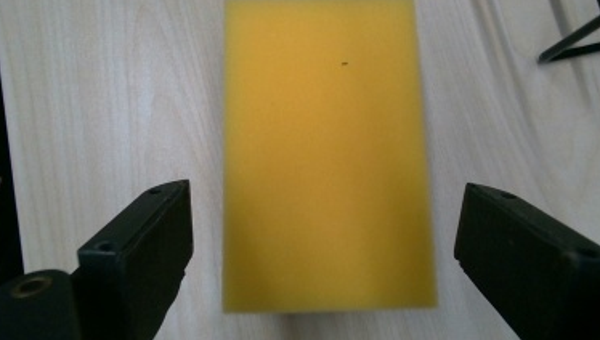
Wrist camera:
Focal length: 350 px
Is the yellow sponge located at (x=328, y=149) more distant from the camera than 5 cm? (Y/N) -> Y
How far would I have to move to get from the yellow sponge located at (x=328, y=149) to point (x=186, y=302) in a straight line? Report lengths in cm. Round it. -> 9 cm
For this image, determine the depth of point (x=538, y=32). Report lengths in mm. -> 163 mm
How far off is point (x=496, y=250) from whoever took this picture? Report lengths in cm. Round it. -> 8 cm
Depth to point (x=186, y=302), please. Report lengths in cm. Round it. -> 14 cm
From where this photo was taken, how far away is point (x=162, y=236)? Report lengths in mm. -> 76 mm
